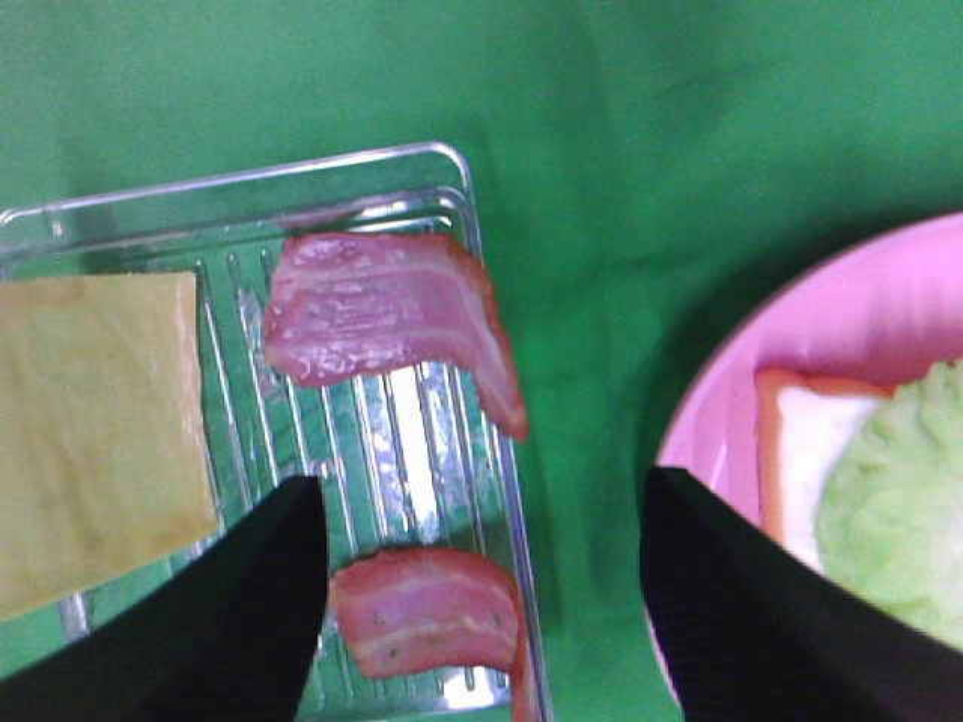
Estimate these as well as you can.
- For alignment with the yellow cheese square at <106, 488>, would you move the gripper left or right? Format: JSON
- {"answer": "left"}
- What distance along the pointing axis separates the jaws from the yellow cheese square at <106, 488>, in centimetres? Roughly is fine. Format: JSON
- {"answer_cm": 9}
